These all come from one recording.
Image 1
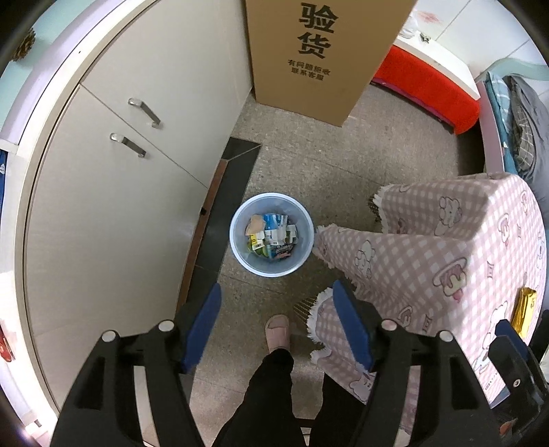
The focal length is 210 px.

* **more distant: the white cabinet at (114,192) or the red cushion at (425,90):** The red cushion
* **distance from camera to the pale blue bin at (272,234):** 31.4 in
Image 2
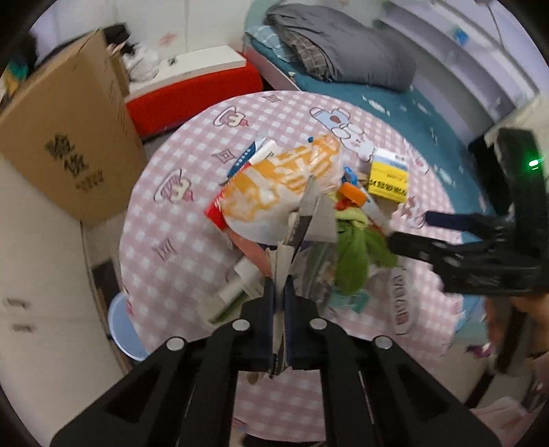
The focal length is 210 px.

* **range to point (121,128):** 21.7 in
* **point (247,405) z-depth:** 6.7 in
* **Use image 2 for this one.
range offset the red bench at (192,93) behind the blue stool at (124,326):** 12.0 in
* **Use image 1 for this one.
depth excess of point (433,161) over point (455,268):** 28.3 in
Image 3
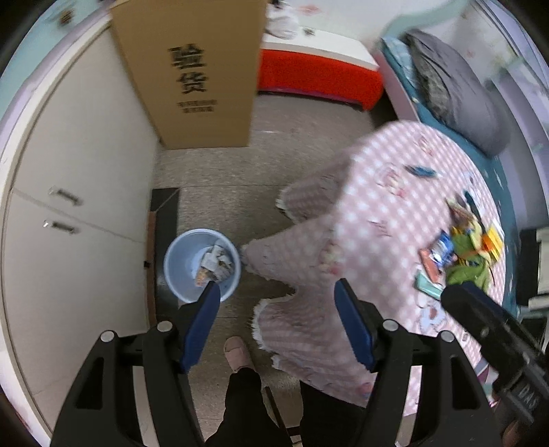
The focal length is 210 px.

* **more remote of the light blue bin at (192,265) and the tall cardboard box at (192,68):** The light blue bin
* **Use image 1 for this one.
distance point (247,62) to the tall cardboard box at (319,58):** 11.4 in
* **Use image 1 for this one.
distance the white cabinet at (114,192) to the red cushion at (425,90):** 52.5 in
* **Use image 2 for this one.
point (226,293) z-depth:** 6.2 in
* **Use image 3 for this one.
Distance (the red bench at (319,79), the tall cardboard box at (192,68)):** 28.8 in
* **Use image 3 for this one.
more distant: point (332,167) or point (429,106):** Point (429,106)
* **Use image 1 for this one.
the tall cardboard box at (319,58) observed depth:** 20.6 in
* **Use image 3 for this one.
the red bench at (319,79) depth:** 36.3 in
